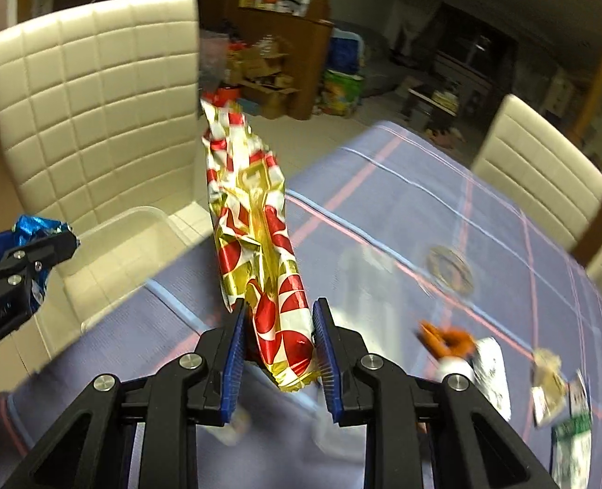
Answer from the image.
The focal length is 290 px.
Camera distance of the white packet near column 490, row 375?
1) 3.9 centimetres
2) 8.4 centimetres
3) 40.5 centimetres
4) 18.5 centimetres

4)

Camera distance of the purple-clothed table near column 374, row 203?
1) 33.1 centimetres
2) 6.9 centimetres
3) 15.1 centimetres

1)

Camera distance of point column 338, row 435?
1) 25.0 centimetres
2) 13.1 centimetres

2)

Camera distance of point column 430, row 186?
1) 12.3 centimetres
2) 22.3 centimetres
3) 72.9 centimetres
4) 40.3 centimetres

4)

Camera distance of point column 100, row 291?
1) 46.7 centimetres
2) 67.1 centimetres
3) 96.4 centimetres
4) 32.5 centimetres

1)

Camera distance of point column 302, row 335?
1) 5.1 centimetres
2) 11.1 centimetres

2)

